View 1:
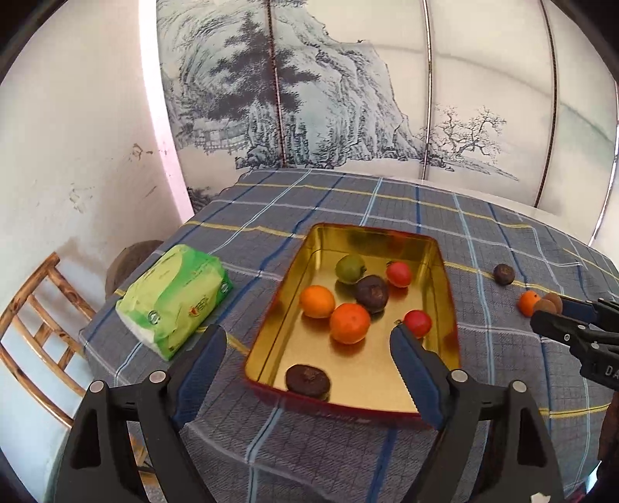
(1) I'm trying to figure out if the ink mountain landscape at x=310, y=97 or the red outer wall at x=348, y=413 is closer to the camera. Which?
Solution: The red outer wall
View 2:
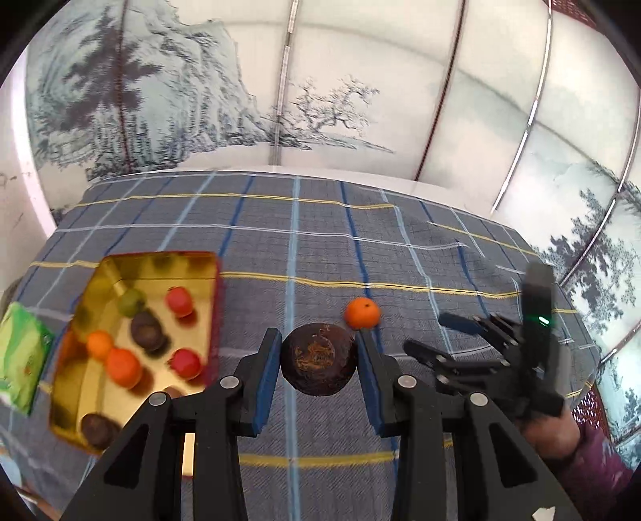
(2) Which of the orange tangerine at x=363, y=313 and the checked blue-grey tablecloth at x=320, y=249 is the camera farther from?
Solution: The checked blue-grey tablecloth
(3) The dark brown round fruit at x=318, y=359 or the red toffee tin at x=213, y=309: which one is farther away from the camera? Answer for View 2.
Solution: The red toffee tin
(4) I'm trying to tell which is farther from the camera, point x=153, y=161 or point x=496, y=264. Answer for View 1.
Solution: Point x=153, y=161
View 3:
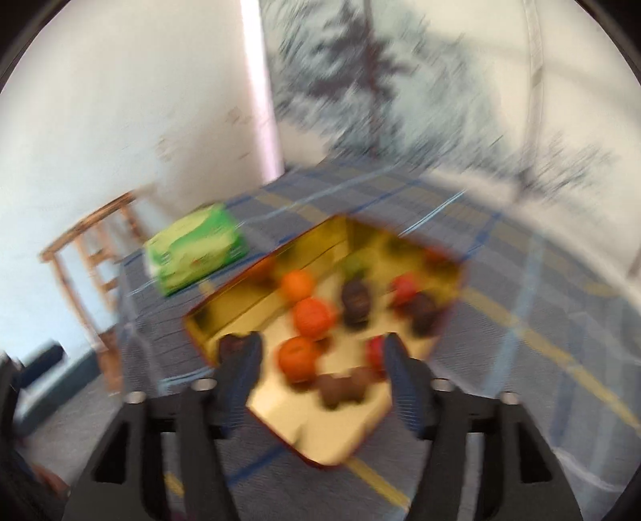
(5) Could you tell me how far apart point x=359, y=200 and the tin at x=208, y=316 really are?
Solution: 36.2 cm
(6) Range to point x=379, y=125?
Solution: 68.0 cm
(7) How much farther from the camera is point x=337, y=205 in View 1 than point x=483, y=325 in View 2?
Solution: 25.7 cm
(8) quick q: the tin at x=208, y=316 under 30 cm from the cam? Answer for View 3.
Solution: Yep
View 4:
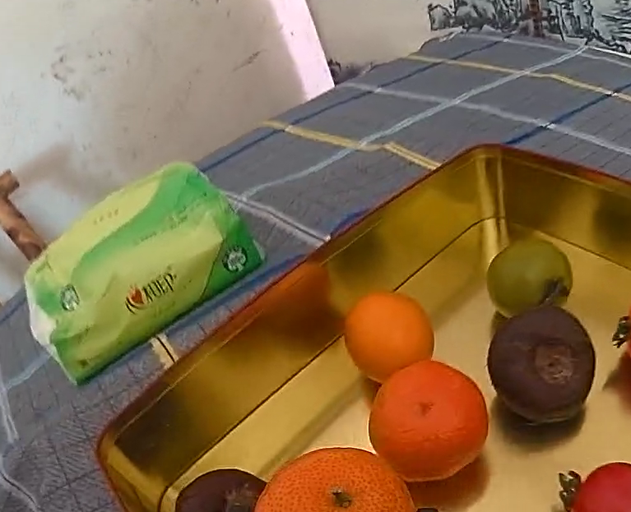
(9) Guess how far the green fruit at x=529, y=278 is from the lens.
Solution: 19.2 cm
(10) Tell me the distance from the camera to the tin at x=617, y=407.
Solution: 16.5 cm
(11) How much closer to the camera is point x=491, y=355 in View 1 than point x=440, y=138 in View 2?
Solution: 48.4 cm
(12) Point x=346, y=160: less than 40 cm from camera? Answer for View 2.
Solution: Nope
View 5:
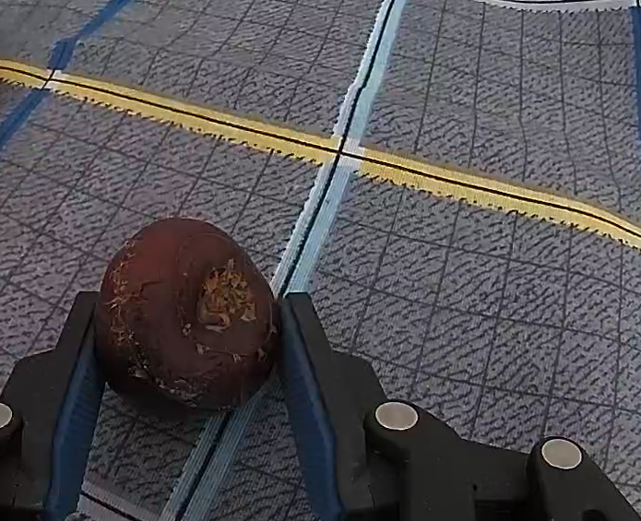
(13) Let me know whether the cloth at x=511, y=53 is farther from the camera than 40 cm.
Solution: Nope
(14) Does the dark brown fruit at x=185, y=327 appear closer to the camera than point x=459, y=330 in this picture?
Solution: Yep
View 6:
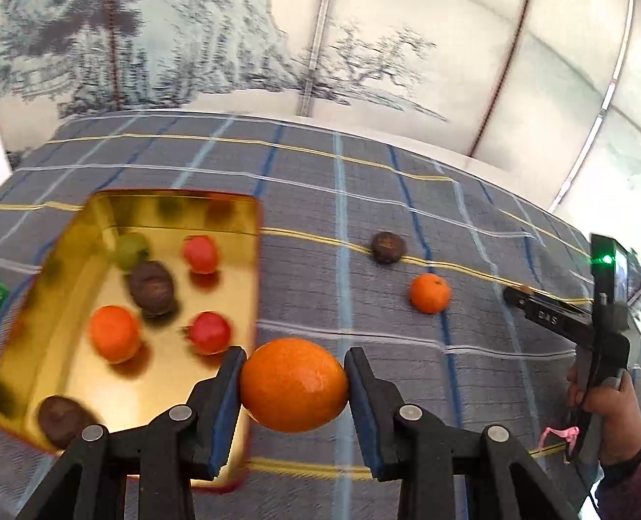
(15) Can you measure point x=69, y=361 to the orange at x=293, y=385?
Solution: 20.2 cm
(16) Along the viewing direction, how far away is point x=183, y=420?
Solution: 6.5 cm
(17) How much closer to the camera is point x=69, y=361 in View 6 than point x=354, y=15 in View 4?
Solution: 75.1 cm
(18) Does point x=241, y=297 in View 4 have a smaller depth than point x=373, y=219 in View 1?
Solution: Yep
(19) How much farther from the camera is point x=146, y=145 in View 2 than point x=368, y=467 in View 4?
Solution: 43.9 cm
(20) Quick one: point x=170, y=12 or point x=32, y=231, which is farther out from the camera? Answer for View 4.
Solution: Point x=170, y=12
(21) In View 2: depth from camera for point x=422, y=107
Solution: 60.8 cm
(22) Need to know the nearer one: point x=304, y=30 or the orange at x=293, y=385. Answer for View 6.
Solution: The orange at x=293, y=385
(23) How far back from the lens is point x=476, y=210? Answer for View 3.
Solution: 44.3 cm
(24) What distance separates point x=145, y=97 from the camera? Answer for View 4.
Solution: 93.4 cm
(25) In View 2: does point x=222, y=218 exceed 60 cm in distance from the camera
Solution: Nope
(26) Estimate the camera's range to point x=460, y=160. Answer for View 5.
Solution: 16.4 cm
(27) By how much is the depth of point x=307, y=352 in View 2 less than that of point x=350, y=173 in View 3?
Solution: 51.2 cm
